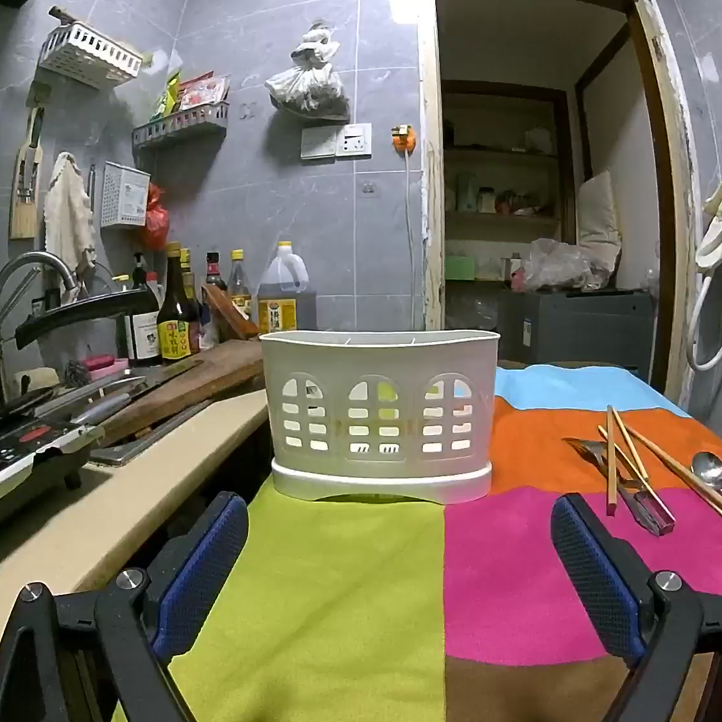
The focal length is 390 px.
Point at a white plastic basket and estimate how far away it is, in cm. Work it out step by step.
Position in the image: (366, 412)
Edge pixels: (269, 416), (491, 416)
Span in the image = 491 - 269 = 222 px
True span ≈ 17.4 cm
Depth = focal length · true span / span in the image = 390 · 17.4 / 222 = 30.6 cm
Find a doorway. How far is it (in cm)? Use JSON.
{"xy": [545, 79], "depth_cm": 165.2}
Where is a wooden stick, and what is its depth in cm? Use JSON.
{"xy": [612, 409], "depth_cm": 45.2}
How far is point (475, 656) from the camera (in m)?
0.155
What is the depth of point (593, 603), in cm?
7.5
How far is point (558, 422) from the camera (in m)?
0.440
